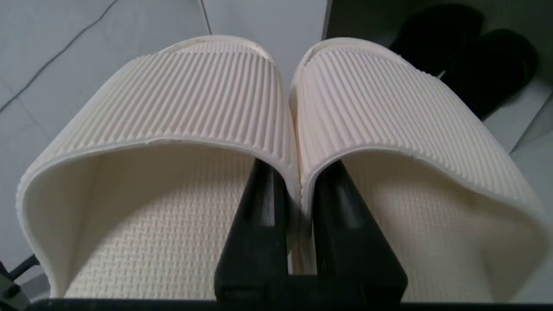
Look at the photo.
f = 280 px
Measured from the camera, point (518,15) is 14 inches away.
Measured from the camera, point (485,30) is 15 inches away.
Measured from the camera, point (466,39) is 16 inches away.
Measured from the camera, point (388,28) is 18 inches away.
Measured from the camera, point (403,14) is 17 inches away.
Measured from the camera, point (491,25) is 15 inches away.
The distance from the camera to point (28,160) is 32 inches.
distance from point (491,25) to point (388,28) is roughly 5 inches
